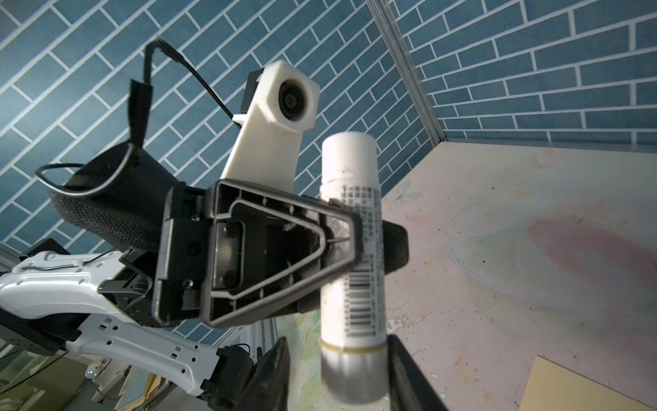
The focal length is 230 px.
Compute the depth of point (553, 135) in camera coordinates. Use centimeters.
49 centimeters

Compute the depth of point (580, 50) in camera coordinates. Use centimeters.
37 centimeters

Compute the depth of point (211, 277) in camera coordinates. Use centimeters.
11 centimeters

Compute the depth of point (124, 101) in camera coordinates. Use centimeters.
50 centimeters

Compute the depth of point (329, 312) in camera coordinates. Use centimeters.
9 centimeters

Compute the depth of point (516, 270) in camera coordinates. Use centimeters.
36 centimeters

